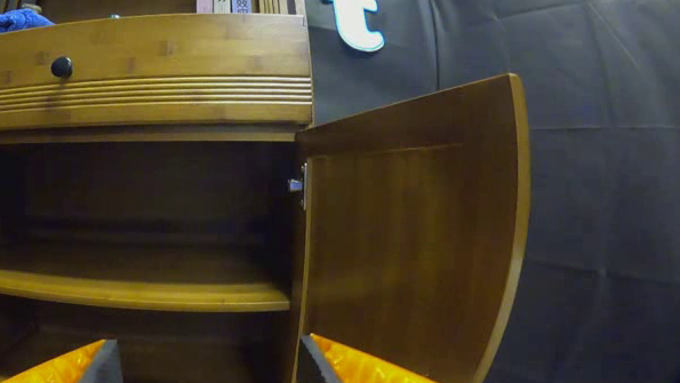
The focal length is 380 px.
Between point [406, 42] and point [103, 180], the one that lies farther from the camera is point [406, 42].
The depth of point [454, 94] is 187 mm.
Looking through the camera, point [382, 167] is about 263 mm away.
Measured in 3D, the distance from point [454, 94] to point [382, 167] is 92 mm.
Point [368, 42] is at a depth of 1065 mm.
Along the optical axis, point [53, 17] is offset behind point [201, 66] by 212 mm.
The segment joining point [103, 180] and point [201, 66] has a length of 473 mm.
